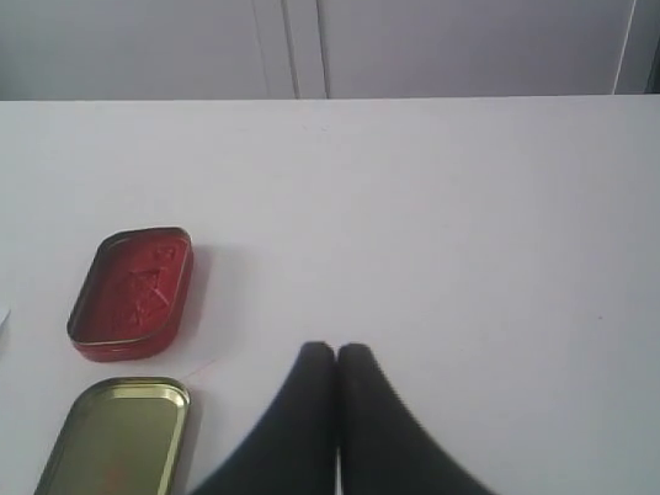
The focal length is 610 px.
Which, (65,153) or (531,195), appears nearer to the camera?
(531,195)

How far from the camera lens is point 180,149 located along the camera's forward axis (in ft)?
2.260

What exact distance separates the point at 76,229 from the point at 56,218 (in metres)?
0.034

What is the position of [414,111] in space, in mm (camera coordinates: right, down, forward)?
(99, -160, 708)

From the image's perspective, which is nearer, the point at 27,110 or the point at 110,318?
the point at 110,318

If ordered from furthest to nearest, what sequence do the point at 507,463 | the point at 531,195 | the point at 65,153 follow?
the point at 65,153 > the point at 531,195 > the point at 507,463

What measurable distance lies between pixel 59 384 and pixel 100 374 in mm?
30

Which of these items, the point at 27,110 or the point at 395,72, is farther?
the point at 395,72

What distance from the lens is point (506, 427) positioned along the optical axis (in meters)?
0.406

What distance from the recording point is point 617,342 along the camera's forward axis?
0.449 metres

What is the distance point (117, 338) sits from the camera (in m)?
0.473

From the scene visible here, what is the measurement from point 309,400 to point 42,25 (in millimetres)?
1118

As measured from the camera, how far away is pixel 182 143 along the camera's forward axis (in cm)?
69.7

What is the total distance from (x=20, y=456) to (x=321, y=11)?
29.43 inches

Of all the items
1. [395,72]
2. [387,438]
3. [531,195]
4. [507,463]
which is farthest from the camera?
[395,72]

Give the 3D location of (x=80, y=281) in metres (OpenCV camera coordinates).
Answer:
(-0.221, 0.030, 0.543)

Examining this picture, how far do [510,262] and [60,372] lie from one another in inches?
14.57

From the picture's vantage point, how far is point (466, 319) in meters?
0.475

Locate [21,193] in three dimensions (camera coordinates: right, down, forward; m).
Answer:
(-0.327, -0.057, 0.649)

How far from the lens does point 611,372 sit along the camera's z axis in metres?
0.431

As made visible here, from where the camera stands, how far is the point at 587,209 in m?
0.559

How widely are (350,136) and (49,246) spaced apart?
33.1cm

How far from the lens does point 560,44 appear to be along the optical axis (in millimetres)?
920
